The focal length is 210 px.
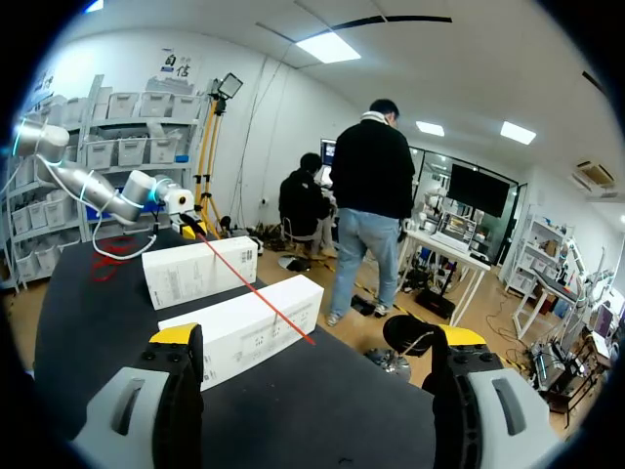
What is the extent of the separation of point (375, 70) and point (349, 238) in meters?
2.452

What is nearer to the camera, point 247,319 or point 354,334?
point 247,319

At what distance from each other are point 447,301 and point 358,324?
3.800ft

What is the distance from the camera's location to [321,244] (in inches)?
95.36

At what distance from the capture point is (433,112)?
9.000 feet

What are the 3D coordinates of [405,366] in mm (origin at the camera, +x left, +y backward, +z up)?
(-582, -1087, -849)

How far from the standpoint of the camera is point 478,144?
3052 millimetres

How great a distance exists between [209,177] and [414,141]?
5564 millimetres

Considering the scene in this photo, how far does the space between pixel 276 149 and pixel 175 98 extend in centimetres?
179.8

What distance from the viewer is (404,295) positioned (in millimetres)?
2077

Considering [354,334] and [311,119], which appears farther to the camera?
[311,119]

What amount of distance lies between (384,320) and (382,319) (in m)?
0.030

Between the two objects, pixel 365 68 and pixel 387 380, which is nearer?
pixel 387 380

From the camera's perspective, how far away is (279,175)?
10.133 feet

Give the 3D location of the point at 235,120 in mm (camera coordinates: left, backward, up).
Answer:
(1049, -2162, 1508)

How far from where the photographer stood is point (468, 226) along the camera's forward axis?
1.519 metres

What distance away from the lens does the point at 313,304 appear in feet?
1.178

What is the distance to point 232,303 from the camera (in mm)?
278

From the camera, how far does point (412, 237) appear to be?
5.135ft

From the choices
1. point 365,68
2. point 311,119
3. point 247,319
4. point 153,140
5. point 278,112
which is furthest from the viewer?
point 311,119

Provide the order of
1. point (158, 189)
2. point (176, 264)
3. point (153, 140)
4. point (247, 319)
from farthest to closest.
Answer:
point (153, 140), point (158, 189), point (176, 264), point (247, 319)

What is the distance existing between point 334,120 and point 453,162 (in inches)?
143.93

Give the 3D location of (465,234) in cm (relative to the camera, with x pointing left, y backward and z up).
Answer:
(-133.5, -152.4, 3.7)
